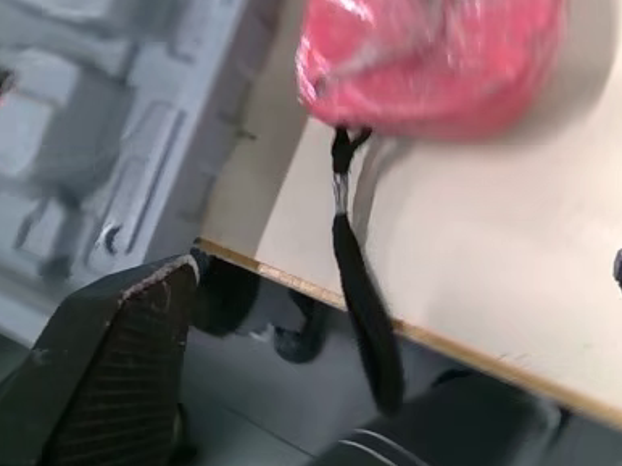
Which one is closer to the lens, the point at (422, 45) or the point at (195, 210), in this image? Return JSON. -> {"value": "point at (422, 45)"}
How far is the point at (422, 45) from the point at (132, 91)? (Unit: cm) A rough figure will do. Return JSON. -> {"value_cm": 8}
How much is the distance from the point at (173, 166) to the point at (382, 220)? (Unit: cm) A rough figure will do. Return JSON. -> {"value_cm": 5}
What is the distance between the camera and the point at (173, 166)? (Unit: cm) A rough figure will do. Return JSON. -> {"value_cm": 15}
What's the camera's distance to the point at (416, 166)? (Unit: cm) A rough figure will do. Return JSON. -> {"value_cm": 15}
The point at (364, 228) is how far from the camera? (Unit: cm) A rough figure will do. Return JSON. -> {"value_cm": 15}
Estimate the distance between the camera and the point at (132, 91). (Unit: cm) A rough figure will do. Return JSON. -> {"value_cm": 18}
Find the distance between the point at (382, 220) and the camera. (Unit: cm) A rough figure will do. Return JSON. -> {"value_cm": 15}
